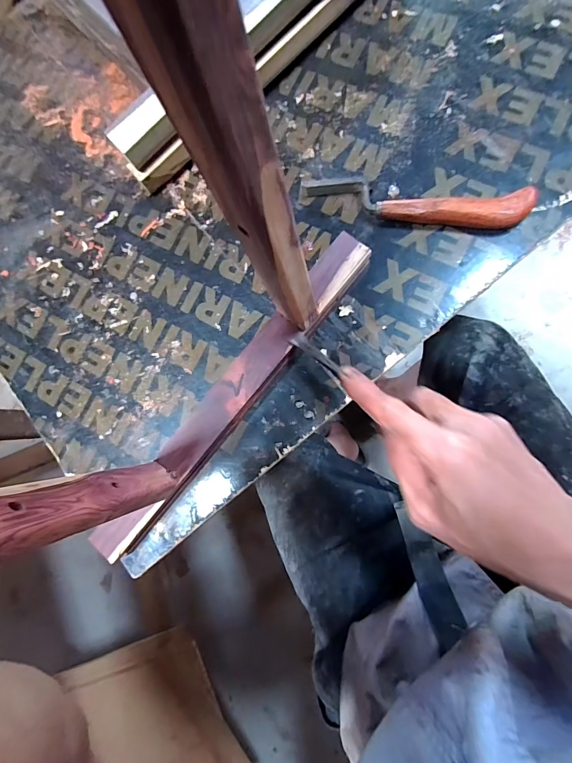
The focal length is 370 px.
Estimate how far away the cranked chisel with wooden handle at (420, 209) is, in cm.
31.9
